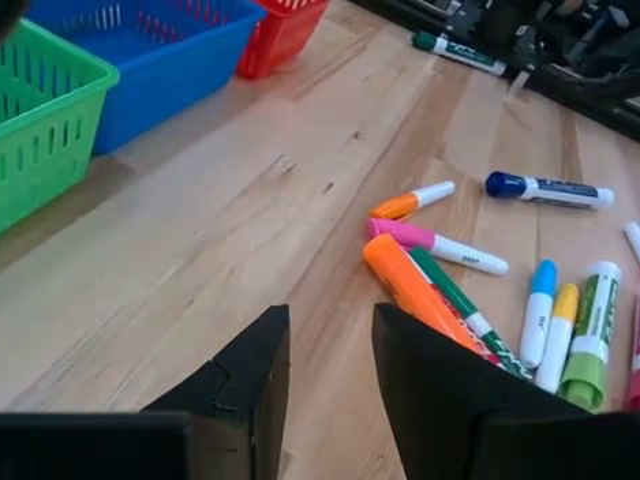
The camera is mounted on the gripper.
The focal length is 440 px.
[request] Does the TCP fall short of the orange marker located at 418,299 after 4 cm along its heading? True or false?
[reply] true
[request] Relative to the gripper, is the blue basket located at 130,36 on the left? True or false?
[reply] true
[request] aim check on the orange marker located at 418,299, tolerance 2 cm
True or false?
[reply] false
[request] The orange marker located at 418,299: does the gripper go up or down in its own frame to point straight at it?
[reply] down
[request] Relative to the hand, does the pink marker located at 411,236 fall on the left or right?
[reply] right
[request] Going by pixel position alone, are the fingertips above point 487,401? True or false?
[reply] true
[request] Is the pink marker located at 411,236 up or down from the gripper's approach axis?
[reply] down
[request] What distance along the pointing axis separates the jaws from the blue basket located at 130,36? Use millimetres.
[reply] 255
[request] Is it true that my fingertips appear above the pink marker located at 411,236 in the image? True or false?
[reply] false
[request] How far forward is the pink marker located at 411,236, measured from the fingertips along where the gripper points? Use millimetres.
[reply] 135
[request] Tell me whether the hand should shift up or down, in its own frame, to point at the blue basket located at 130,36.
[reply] up
